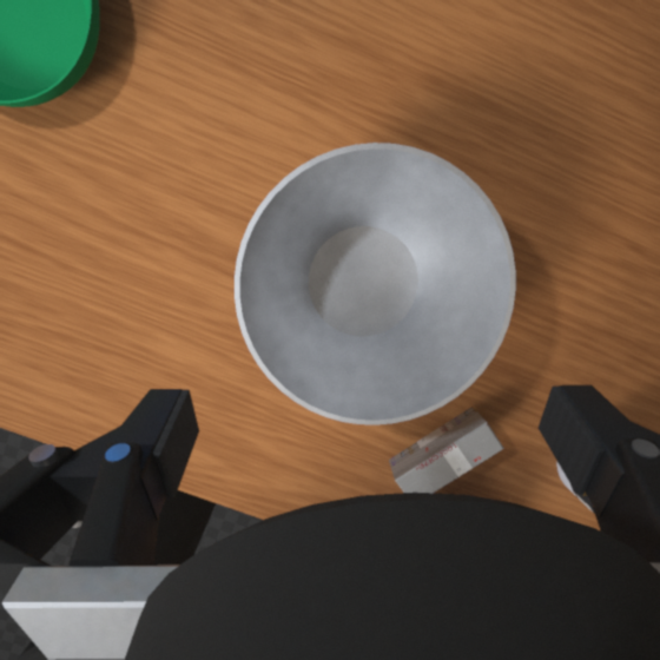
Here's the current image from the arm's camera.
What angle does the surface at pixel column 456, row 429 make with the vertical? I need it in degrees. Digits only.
0
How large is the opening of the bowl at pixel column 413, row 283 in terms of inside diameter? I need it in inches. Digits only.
5.2
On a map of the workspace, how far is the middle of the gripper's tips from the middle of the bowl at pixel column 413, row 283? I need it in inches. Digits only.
0.9
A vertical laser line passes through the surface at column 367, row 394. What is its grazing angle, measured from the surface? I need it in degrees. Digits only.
23
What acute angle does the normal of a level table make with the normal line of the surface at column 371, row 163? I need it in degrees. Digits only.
71
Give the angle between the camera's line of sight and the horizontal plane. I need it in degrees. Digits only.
79
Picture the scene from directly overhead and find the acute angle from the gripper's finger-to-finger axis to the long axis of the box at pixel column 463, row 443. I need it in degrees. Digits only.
34
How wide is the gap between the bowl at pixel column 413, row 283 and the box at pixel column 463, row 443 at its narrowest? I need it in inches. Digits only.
2.2
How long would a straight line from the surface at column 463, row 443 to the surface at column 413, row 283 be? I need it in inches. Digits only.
4.2
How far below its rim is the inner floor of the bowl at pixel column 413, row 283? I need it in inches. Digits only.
2.5
